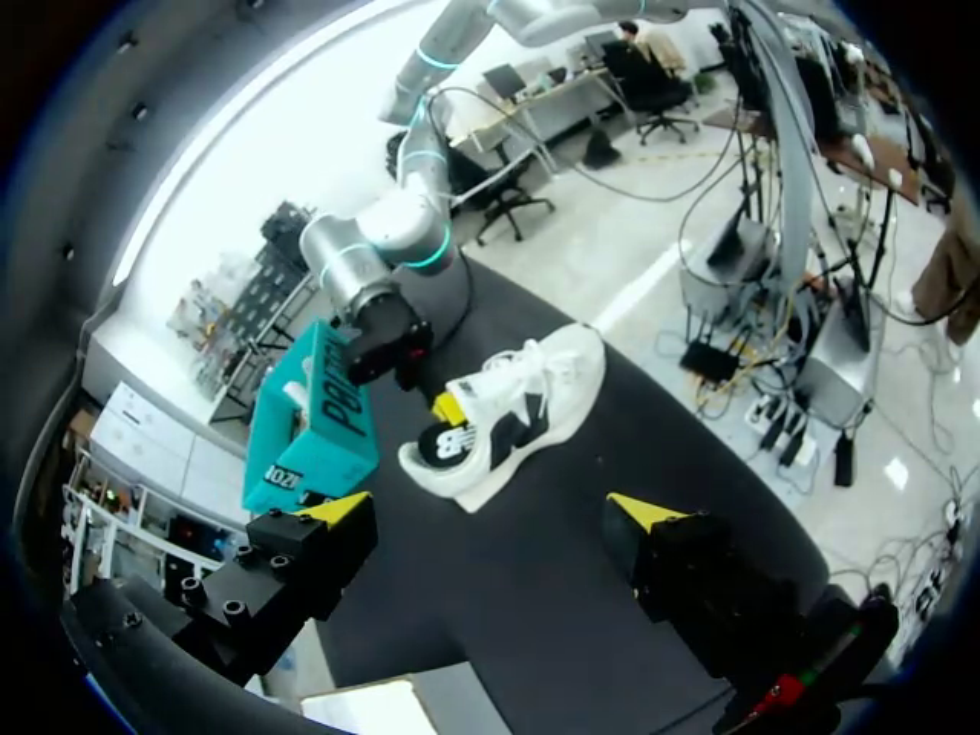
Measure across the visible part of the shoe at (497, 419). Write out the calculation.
True size ≈ 28.0 cm
Opposite edges: (417, 482), (601, 339)
Size in the image = √((601 − 417)² + (482 − 339)²) = 233 px
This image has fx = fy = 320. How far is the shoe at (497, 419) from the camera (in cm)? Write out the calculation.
Distance = focal length × true size ÷ size in the image = 320 × 28.0 ÷ 233 = 38.5 cm
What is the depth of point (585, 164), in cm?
233.7
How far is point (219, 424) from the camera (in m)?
2.61
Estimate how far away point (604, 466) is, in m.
0.34
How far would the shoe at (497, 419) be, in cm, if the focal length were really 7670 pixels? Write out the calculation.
Distance = focal length × true size ÷ size in the image = 7670 × 28.0 ÷ 233 = 921.7 cm
